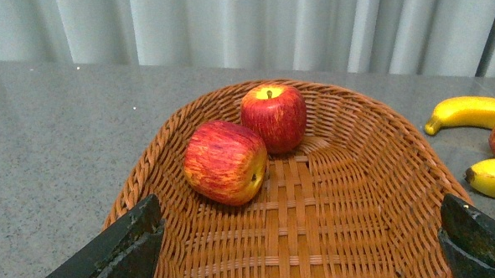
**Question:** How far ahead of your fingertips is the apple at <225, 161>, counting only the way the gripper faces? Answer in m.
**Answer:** Roughly 0.134 meters.

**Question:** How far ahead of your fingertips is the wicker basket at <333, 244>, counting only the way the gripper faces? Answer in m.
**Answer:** Roughly 0.103 meters.

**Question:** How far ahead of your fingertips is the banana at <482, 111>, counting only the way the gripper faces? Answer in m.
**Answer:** Roughly 0.310 meters.

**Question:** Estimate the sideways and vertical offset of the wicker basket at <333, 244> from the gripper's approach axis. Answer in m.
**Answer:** The gripper should go 0.045 meters right and 0.140 meters down.

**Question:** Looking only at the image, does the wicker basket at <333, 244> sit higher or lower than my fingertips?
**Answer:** In the image, the wicker basket at <333, 244> appears lower than the fingertips.

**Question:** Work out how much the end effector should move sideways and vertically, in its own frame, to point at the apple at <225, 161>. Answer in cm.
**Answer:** The sideways and vertical offset from the gripper's axis to the apple at <225, 161> is 3.9 centimeters left and 8.2 centimeters down.

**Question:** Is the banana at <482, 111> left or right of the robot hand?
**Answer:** Right, I think.

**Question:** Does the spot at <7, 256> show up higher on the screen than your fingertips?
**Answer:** No.

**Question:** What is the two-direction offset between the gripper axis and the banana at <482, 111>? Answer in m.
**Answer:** The in-plane displacement from the gripper axis to the banana at <482, 111> amounts to 0.276 meters right and 0.129 meters down.

